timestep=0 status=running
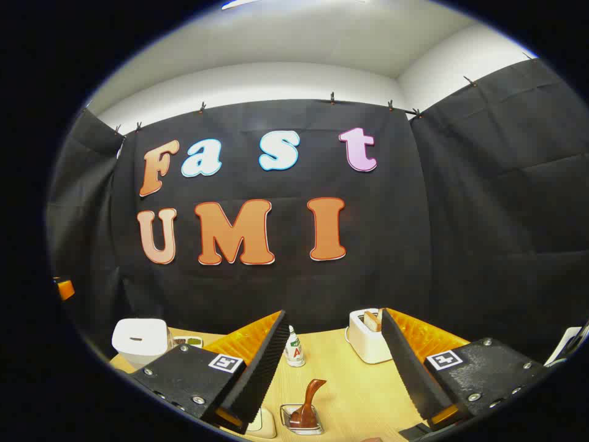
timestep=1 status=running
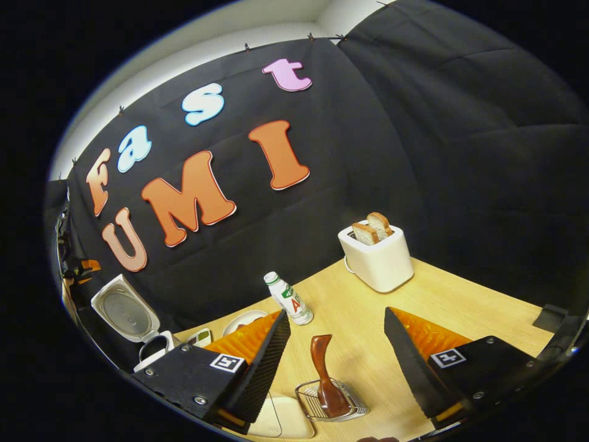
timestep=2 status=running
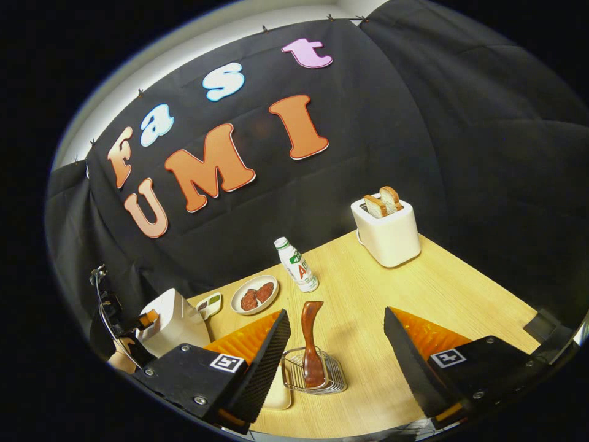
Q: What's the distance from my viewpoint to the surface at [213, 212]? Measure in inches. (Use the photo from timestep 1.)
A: Close to 28.3 inches.
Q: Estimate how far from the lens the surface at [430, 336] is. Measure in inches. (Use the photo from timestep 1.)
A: I'd estimate 3.0 inches.
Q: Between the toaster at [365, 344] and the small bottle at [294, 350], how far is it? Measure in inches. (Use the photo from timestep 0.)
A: My estimate is 8.7 inches.
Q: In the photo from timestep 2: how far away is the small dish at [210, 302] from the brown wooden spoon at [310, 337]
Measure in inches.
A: Roughly 26.6 inches in a straight line.
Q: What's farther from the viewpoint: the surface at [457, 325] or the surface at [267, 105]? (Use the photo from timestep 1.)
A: The surface at [267, 105] is the farther one.
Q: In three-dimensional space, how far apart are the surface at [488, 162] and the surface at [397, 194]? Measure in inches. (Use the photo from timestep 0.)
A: Around 19.7 inches.
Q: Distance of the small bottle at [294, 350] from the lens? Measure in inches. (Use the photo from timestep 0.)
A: 19.3 inches from the camera.
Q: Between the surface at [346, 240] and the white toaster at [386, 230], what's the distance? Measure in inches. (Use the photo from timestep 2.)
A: Roughly 12.5 inches.
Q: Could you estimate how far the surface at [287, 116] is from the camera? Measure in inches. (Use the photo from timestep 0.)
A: About 35.6 inches.
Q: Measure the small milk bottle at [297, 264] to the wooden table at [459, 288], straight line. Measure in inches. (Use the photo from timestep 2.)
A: Roughly 15.6 inches.
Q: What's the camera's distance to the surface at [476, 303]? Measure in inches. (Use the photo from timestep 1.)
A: About 8.9 inches.
